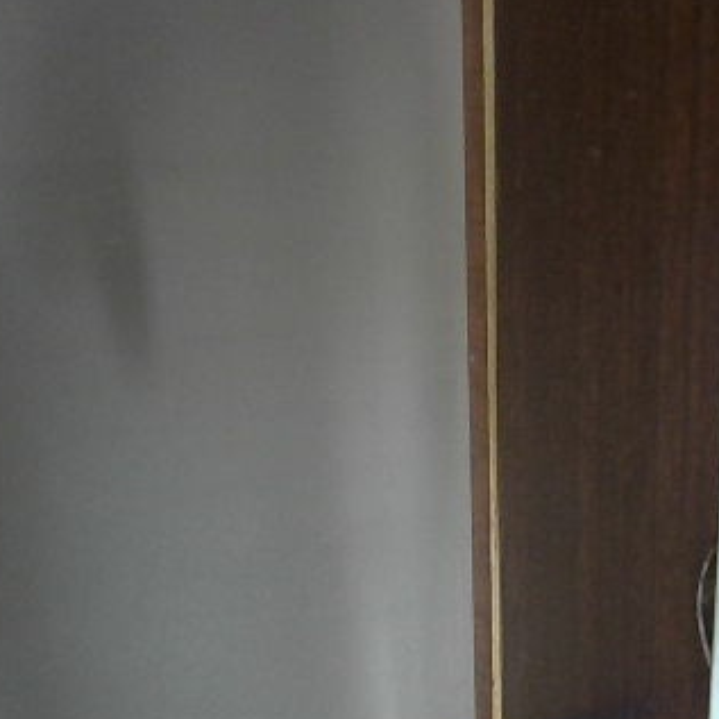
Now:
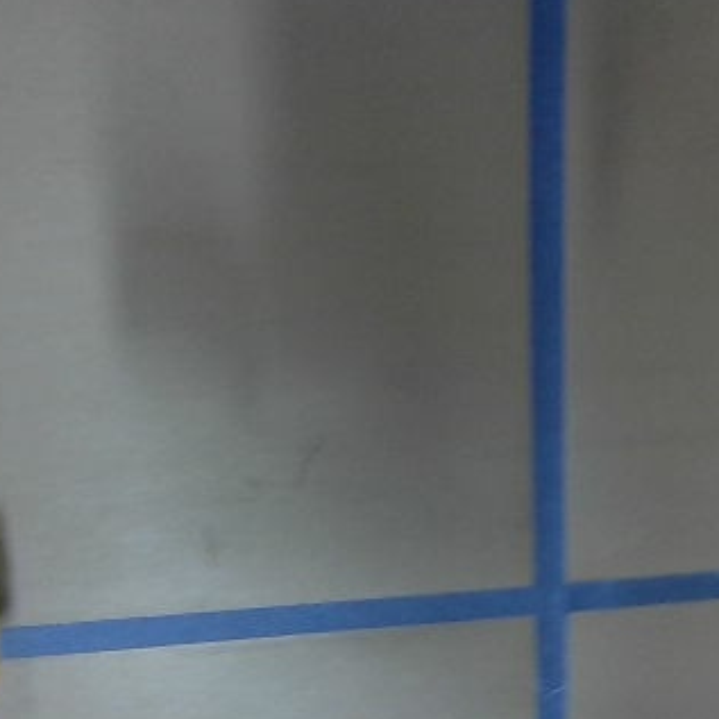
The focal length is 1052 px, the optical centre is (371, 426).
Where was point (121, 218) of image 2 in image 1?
out of view
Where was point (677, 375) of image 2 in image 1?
out of view
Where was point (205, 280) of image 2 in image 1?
out of view
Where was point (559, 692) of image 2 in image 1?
out of view
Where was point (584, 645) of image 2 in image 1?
out of view
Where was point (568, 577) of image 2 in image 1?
out of view
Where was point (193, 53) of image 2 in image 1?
out of view
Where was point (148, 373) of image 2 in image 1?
out of view
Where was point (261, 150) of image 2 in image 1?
out of view
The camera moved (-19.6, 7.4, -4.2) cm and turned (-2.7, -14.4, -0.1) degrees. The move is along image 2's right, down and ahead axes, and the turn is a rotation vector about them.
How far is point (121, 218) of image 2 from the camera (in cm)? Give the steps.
Match in image 1: out of view, so can't triangulate
Depth ≈ 27.0 cm
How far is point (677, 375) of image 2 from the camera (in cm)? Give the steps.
Match in image 1: out of view, so can't triangulate
Depth ≈ 30.3 cm
